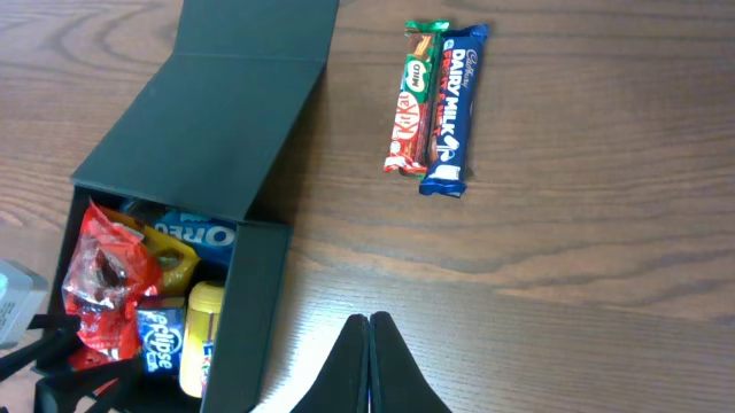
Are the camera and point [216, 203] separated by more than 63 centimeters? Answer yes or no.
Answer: no
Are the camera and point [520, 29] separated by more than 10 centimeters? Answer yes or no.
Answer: yes
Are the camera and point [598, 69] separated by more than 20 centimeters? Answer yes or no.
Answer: yes
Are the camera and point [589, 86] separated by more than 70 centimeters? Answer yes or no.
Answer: no
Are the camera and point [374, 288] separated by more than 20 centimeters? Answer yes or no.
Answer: yes
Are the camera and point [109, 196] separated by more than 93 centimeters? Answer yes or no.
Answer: no
